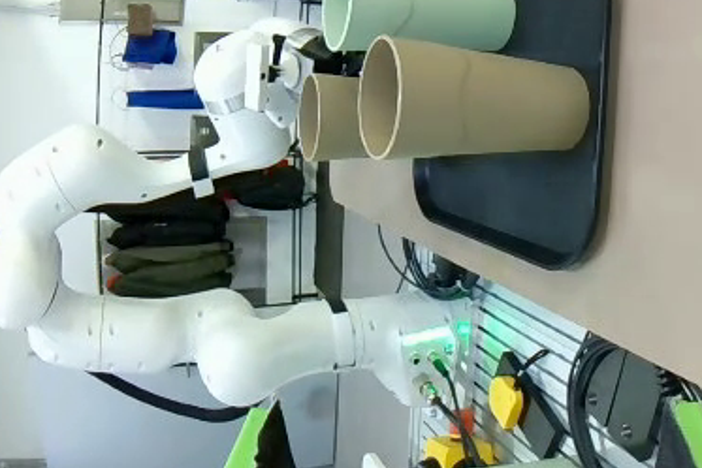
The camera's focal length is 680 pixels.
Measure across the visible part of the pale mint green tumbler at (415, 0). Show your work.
True size ≈ 17.1 cm
Opposite edges: (324, 0), (514, 0)
Size in pixels = 514 − 324 = 190 px
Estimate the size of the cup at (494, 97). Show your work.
True size ≈ 17.2 cm
Opposite edges: (358, 97), (588, 97)
Size in pixels = 588 − 358 = 230 px
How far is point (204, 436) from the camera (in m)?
4.173
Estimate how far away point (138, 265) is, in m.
3.709
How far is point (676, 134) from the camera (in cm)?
42.4
